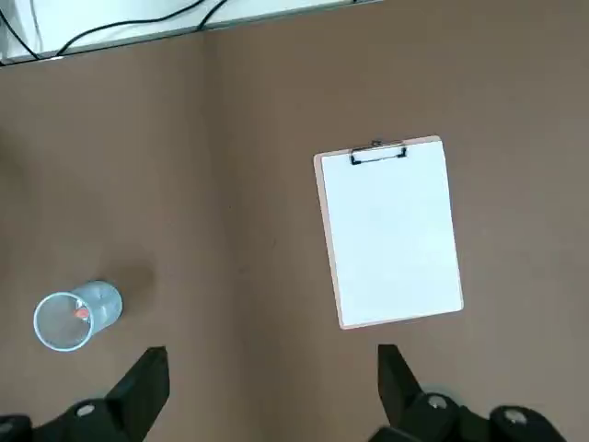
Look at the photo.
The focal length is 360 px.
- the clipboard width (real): 22.2 centimeters
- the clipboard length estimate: 31.5 centimeters
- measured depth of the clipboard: 61.7 centimeters
